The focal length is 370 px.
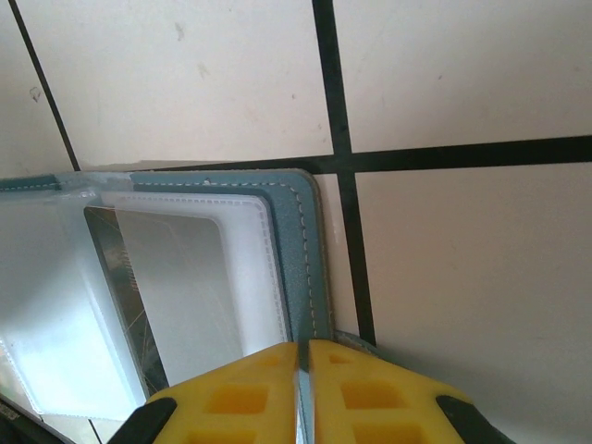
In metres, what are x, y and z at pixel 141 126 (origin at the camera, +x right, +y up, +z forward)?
(-0.042, 0.027, 0.100)

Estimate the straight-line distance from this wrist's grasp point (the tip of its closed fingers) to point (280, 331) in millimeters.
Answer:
9

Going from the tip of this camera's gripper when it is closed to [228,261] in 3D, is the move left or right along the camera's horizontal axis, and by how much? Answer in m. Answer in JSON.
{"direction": "left", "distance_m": 0.019}

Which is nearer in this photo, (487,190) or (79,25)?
(487,190)

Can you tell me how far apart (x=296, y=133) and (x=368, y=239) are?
0.027 meters

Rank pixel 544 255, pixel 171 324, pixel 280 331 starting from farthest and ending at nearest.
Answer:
pixel 171 324, pixel 280 331, pixel 544 255

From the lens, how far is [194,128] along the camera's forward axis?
90 millimetres

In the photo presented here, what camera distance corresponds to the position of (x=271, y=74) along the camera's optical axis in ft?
0.242

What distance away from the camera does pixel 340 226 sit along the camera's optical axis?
79mm

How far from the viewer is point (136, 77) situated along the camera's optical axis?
0.094m

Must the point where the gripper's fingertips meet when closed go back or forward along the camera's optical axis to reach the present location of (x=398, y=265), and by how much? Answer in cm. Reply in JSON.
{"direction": "back", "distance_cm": 1.7}

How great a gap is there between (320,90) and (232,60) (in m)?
0.022

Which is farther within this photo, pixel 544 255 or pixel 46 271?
pixel 46 271

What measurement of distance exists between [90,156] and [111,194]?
23 mm

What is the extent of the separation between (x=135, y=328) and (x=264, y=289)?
62mm

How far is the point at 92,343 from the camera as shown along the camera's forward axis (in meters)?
0.135

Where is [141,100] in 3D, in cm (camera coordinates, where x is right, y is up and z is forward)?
(-4.0, 3.3, 9.6)

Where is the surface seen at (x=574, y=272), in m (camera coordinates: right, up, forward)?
(0.046, -0.008, 0.060)

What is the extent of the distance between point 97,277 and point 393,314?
96 millimetres

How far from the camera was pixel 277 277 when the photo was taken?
0.088 metres

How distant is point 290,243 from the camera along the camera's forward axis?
84mm

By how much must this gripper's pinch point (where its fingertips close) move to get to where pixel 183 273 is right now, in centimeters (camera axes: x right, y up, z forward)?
(-3.4, 2.1, 1.1)

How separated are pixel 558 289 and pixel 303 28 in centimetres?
6.4

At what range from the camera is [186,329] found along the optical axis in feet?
0.370

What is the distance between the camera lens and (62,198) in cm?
11.1

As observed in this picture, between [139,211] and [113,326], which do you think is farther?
[113,326]

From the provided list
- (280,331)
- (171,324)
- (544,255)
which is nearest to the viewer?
(544,255)
